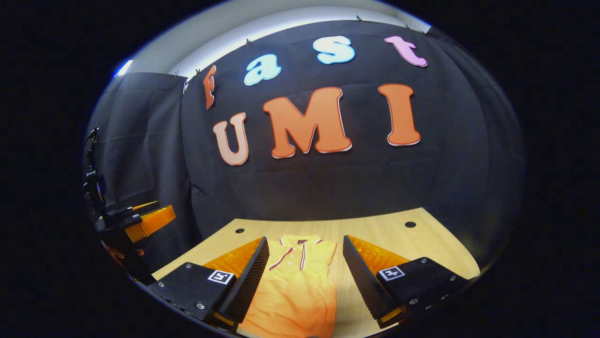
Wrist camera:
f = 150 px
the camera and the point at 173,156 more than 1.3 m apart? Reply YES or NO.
NO.
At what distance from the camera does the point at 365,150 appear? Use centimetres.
Close to 58.1 cm.
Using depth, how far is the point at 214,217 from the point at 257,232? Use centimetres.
Straight line: 33.6 cm.
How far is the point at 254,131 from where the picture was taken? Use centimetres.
Somewhere near 69.1 cm.
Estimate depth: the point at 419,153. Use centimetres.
51.1 cm.
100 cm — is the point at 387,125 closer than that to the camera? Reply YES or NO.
YES.
